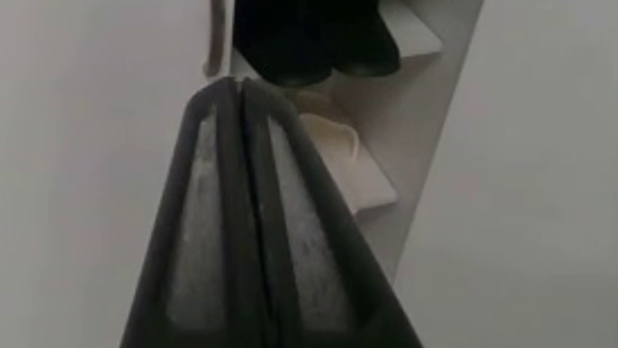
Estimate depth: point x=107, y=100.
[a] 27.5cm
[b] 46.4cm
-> [b] 46.4cm
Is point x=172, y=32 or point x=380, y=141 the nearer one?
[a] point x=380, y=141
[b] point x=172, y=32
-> [b] point x=172, y=32
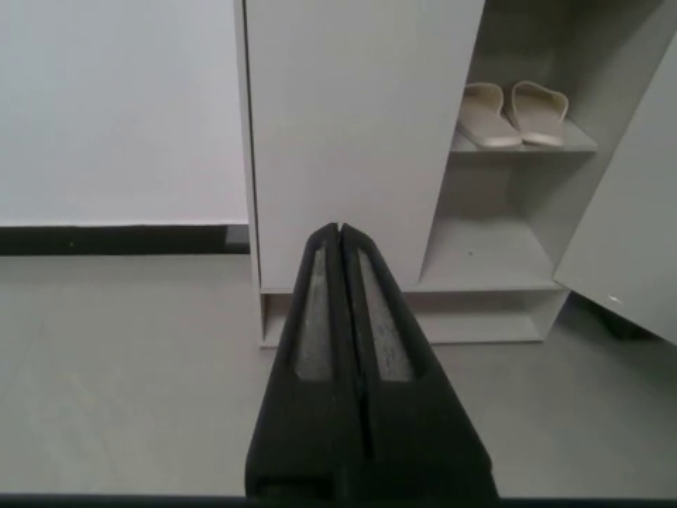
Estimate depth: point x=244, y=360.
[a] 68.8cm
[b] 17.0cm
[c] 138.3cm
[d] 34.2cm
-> [a] 68.8cm
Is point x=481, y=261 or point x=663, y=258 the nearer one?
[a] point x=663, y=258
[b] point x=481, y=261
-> [a] point x=663, y=258
